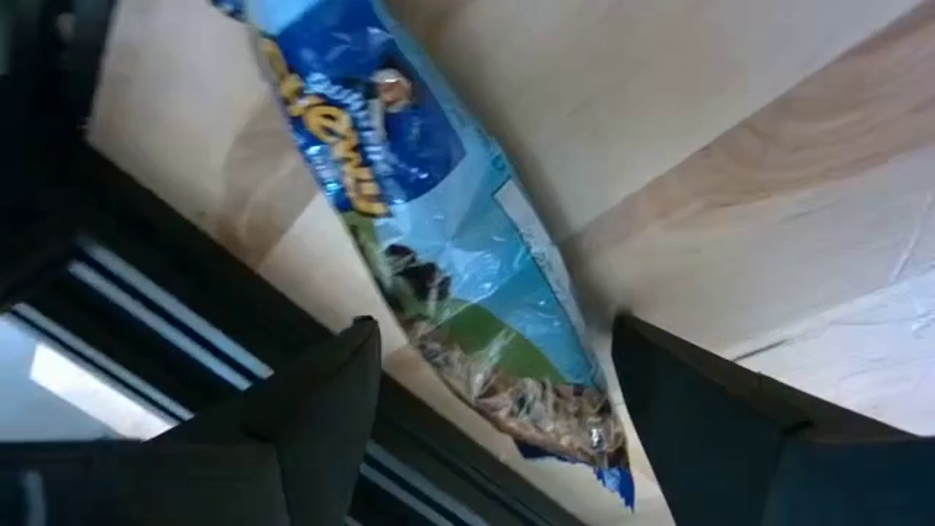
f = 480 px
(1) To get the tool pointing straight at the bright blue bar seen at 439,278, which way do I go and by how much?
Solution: left: 1.5 centimeters, then up: 2.3 centimeters
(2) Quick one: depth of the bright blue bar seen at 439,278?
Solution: 8.2 centimeters
